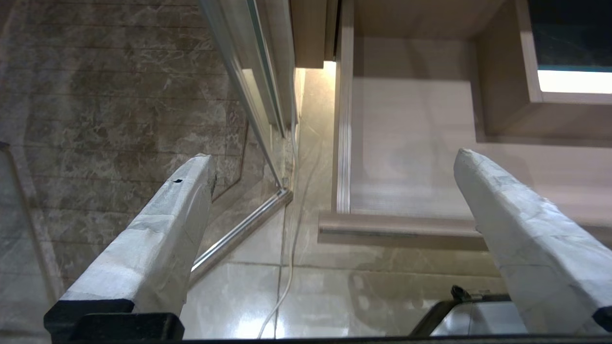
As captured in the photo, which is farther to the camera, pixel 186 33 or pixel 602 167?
pixel 186 33

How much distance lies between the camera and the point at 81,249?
64.3 centimetres

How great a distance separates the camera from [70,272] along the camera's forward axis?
0.631 m

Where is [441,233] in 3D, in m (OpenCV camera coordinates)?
(0.122, 0.056, 0.285)

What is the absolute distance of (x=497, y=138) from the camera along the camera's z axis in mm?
500

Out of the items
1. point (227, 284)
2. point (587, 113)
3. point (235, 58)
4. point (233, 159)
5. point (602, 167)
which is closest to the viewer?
point (235, 58)

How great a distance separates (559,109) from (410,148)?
19.9 centimetres

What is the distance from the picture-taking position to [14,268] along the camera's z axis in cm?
63.7

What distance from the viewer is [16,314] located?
2.029 ft

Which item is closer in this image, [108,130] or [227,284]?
[227,284]

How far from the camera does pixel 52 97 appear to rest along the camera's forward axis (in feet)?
2.469

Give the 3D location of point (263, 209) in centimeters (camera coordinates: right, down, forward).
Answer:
(-9.1, 7.9, 66.5)

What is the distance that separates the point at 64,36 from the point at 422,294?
3.488ft

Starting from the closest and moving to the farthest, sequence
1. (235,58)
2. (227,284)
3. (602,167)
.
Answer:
1. (235,58)
2. (602,167)
3. (227,284)

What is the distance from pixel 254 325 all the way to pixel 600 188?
25.10 inches

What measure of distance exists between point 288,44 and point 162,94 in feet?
1.386

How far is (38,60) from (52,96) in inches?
4.61

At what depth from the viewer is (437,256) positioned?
0.674 metres

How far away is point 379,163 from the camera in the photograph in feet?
1.597

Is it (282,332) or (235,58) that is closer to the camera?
(235,58)

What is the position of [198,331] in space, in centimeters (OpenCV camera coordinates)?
(-20.4, 30.1, 59.1)

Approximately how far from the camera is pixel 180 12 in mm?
834

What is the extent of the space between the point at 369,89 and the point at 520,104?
215mm
